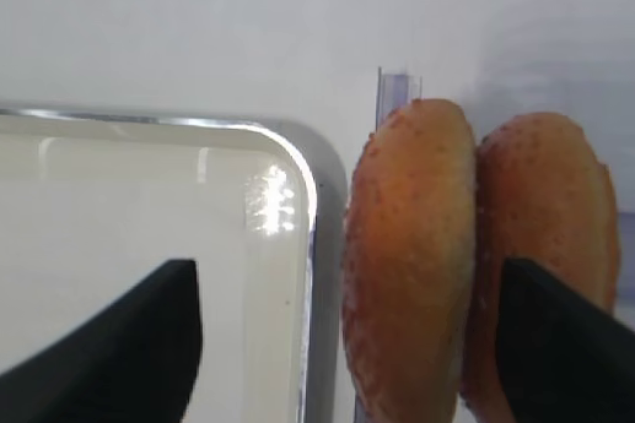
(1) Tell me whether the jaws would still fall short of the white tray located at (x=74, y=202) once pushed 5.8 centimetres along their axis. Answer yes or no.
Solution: Yes
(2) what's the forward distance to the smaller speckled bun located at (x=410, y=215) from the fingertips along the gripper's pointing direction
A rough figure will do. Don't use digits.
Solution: One centimetre
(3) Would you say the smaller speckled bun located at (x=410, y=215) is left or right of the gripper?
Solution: Right
